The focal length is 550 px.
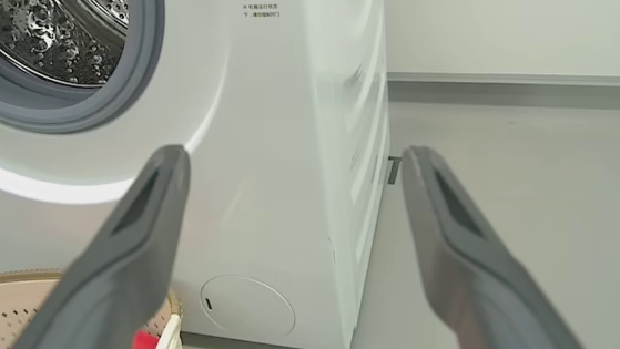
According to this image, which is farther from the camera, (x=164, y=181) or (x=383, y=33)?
(x=383, y=33)

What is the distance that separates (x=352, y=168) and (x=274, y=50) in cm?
22.6

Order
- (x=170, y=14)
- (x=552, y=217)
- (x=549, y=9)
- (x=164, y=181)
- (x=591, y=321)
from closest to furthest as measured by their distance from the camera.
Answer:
1. (x=164, y=181)
2. (x=170, y=14)
3. (x=591, y=321)
4. (x=552, y=217)
5. (x=549, y=9)

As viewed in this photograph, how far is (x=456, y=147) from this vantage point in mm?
1006

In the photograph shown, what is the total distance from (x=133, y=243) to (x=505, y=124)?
1.056 metres

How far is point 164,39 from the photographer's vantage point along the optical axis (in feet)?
1.508

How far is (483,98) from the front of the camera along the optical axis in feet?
3.762

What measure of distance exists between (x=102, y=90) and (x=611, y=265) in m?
0.671

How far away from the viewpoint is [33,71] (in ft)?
1.979

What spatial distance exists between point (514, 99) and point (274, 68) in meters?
0.827

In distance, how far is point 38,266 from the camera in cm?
65.3

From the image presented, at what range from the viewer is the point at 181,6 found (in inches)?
17.28

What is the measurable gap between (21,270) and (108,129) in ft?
0.726

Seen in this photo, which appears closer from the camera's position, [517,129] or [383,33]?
[383,33]

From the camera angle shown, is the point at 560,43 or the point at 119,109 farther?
the point at 560,43

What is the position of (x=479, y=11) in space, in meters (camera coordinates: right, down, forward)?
(0.298, -0.296, 0.987)

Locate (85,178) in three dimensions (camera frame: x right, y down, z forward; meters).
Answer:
(-0.246, 0.003, 0.570)

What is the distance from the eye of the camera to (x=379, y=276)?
0.765m

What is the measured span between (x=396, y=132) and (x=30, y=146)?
0.690m

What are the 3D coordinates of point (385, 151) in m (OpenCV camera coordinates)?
(0.121, -0.043, 0.929)

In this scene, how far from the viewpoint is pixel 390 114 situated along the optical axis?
1134 mm

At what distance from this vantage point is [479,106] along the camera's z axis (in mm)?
1118

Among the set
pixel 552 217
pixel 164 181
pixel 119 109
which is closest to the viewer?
pixel 164 181
